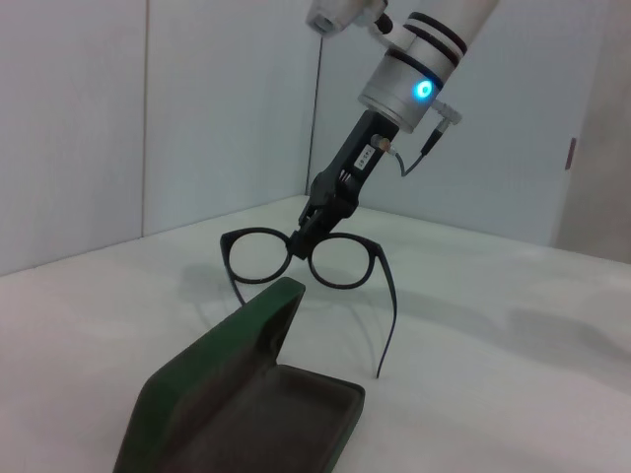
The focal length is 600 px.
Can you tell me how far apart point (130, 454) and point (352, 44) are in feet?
2.582

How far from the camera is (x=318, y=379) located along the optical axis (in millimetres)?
375

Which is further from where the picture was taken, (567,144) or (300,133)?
(300,133)

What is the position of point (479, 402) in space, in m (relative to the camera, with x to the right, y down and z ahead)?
(0.118, 0.113, 0.418)

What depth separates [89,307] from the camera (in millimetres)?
496

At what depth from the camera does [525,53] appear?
804 millimetres

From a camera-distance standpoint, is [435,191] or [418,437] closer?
[418,437]

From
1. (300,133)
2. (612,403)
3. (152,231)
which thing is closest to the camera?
(612,403)

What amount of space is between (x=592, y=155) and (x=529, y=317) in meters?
0.335

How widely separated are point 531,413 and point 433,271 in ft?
0.953

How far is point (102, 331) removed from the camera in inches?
18.08

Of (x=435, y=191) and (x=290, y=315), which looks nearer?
(x=290, y=315)

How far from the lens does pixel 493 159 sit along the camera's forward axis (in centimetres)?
85.7

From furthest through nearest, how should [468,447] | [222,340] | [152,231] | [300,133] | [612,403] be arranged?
[300,133], [152,231], [612,403], [468,447], [222,340]

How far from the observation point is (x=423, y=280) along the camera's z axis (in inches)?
25.85

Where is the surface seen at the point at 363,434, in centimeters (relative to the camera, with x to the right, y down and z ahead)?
(3.3, 11.8, 36.7)

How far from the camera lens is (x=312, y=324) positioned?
0.513 metres

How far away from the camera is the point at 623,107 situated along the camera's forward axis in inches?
30.60

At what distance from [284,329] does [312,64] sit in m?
0.657

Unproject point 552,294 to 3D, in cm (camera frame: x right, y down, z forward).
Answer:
(26.4, 5.9, 65.7)

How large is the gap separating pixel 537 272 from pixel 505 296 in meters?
0.118

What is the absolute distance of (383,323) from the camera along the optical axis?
531 millimetres

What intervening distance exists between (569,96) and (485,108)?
107mm
